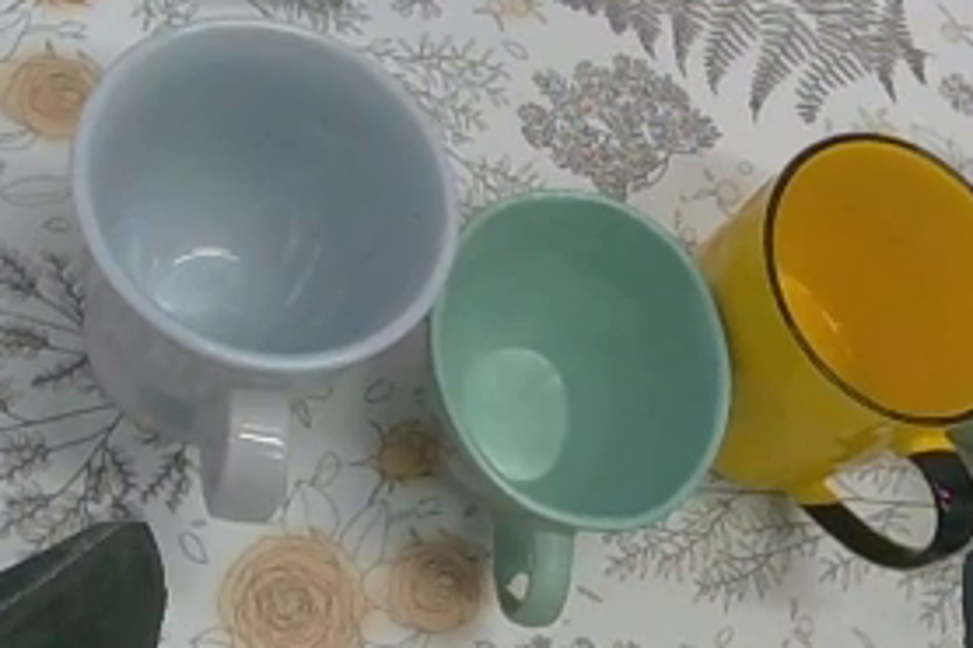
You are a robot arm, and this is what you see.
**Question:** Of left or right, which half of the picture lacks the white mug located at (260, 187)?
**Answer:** Right.

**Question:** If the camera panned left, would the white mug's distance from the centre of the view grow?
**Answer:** No.

